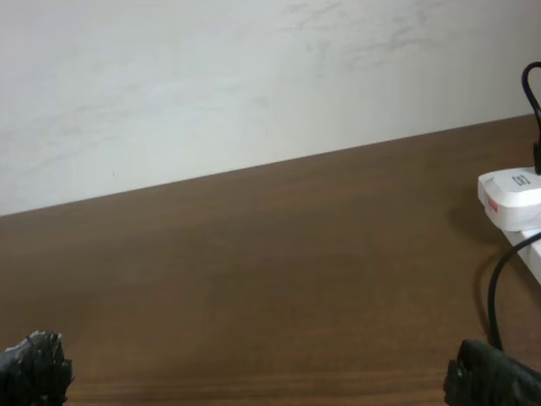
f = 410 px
1. how much further back is pixel (x=532, y=24) compared to pixel (x=259, y=306)
No need to be exact. Tell me briefly.
Roughly 0.16 m farther from the camera.
2. Depth of pixel (x=13, y=384) from the viewer? No need to be exact. Tell me briefly.
Maybe 0.07 m.
3. distance pixel (x=281, y=352) and pixel (x=532, y=24)
No need to be exact. Tell me briefly.
Roughly 0.51 m in a straight line.
4. How far into the scene is pixel (x=521, y=397), counting from the camera? No need to be exact. Answer in a sentence.
Its depth is about 0.07 m.
5. Which of the two, pixel (x=462, y=225) or pixel (x=281, y=352), is further from the camera? Tell me briefly.
Pixel (x=462, y=225).
6. So how far away from us is pixel (x=58, y=378) in this picture? No need to be exact. Answer in a sentence.
It's 0.09 m away.
